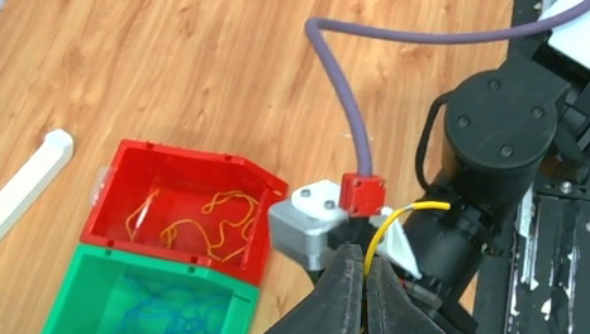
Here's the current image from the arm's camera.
the depth at the spot at pixel (31, 272), in millimeters? Roughly is fine. Spell it out.
six hundred fifty-seven millimetres
For this image, is the spot at pixel (127, 118) less than 1100 millimetres away from the camera?
yes
How far away does the spot at pixel (110, 284) sit from the point where this was shot, in millimeters? Roughly is fine. Spell it out.
six hundred twenty millimetres
